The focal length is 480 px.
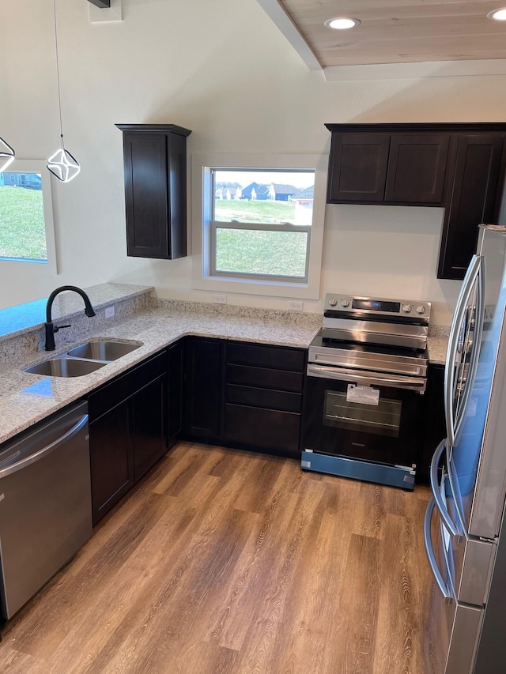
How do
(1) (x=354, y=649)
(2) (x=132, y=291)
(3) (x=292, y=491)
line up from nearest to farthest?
(1) (x=354, y=649) < (3) (x=292, y=491) < (2) (x=132, y=291)

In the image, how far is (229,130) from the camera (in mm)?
3625

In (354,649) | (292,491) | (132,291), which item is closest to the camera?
(354,649)

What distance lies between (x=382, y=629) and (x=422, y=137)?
2720 mm

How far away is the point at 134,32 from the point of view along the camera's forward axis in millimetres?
3643

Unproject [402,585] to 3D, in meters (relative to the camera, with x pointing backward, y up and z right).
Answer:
(-2.33, -1.21, 0.72)

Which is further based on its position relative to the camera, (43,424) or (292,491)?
(292,491)

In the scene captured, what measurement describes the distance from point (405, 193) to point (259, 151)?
115 centimetres

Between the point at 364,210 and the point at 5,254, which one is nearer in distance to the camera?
the point at 364,210

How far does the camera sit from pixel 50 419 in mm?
2104

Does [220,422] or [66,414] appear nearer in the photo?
[66,414]

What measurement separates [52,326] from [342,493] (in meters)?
2.08

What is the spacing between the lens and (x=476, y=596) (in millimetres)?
1600

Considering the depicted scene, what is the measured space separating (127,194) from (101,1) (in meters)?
1.42

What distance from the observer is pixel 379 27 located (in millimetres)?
2439

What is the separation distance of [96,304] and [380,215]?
211cm

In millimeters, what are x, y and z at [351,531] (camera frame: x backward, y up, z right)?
(-2723, -1102, 558)

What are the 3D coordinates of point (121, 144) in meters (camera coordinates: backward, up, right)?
(-3.87, 1.55, -1.06)

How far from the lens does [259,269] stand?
394 centimetres

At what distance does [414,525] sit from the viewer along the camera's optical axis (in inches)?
110

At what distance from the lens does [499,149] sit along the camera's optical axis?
9.49 feet

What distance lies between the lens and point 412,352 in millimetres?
3164

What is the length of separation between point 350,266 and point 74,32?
2.83 metres
